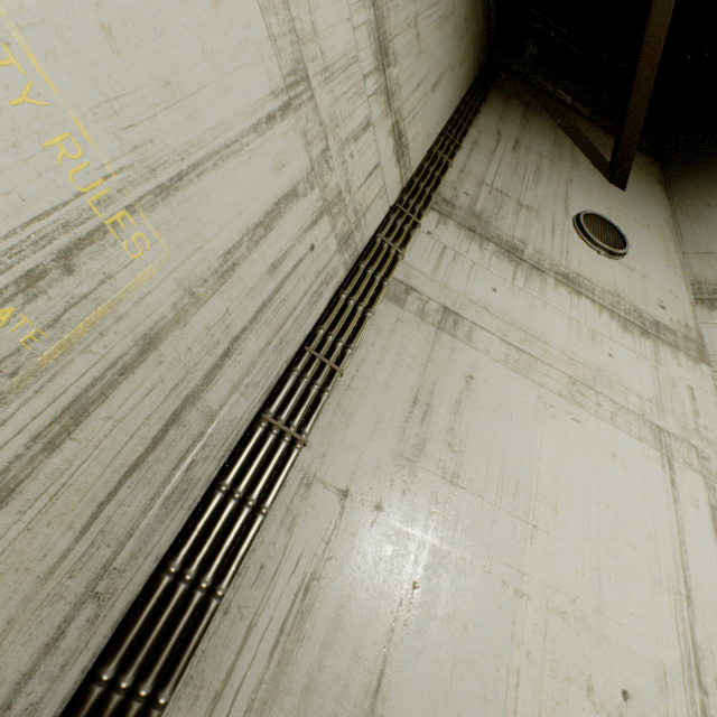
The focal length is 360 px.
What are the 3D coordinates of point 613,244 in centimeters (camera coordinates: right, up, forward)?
(336, 150, 473)

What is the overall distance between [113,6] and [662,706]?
4.32m

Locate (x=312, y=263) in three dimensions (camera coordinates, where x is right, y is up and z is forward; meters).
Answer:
(-0.33, 0.67, 2.53)

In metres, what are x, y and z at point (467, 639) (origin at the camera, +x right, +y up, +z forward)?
(0.60, -1.54, 1.97)

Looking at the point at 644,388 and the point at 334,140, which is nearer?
the point at 334,140

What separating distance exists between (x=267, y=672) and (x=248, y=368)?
4.82ft

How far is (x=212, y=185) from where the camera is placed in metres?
1.72

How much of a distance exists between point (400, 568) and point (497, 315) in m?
2.36

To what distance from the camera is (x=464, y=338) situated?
3.10 m

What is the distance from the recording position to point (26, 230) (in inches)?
44.3

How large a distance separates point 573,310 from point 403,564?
10.4 feet

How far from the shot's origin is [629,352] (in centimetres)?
376

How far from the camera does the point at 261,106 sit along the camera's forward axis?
1.94 m

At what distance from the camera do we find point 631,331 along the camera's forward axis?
3.97 m

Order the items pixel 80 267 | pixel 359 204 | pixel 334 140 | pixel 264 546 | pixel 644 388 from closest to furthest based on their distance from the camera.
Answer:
pixel 80 267
pixel 264 546
pixel 334 140
pixel 359 204
pixel 644 388

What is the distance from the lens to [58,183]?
3.89 feet

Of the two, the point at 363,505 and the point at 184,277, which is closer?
the point at 184,277

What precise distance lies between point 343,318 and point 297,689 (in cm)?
211

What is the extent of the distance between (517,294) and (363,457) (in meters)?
2.45

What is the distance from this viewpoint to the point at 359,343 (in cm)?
273

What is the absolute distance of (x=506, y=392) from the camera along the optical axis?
2.95 meters

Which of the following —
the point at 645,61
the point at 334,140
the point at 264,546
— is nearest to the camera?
the point at 264,546

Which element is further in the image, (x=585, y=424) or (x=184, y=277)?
(x=585, y=424)
